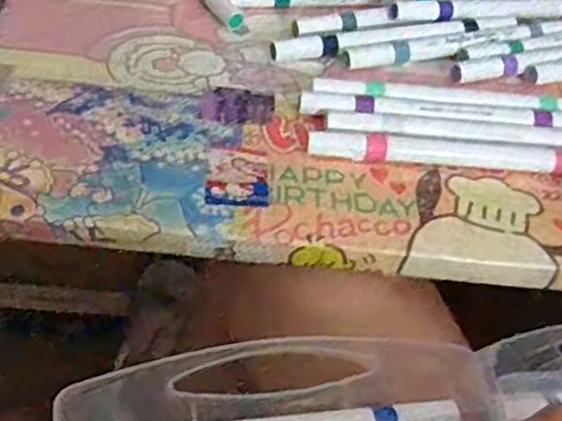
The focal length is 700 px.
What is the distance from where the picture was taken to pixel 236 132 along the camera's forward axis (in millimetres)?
356

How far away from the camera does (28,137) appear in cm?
33.5

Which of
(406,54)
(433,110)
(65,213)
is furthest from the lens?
(406,54)

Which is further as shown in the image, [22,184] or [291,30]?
[291,30]

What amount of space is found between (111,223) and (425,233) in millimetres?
143

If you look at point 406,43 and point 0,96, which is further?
point 406,43

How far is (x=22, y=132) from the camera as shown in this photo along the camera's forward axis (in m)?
0.337

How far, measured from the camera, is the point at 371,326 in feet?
1.204

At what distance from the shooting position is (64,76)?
1.210 ft

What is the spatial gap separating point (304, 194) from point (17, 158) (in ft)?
0.452

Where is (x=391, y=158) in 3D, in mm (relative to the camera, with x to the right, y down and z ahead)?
(55, -26, 353)

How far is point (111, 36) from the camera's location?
0.401 m

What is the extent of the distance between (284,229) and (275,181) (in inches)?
1.23

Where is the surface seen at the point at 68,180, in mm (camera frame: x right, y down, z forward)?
(-99, -14, 319)

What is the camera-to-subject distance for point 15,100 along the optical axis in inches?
13.83

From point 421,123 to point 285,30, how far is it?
11.3 centimetres

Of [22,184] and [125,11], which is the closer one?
[22,184]

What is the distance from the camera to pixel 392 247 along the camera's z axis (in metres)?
0.321

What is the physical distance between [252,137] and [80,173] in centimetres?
8.9

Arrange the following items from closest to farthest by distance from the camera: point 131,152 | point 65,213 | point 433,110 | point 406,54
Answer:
point 65,213 < point 131,152 < point 433,110 < point 406,54

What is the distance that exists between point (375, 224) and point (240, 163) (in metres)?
0.071

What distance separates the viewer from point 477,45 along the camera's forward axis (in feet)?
1.377

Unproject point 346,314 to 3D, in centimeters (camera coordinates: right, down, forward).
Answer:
(3.4, 5.3, 36.9)
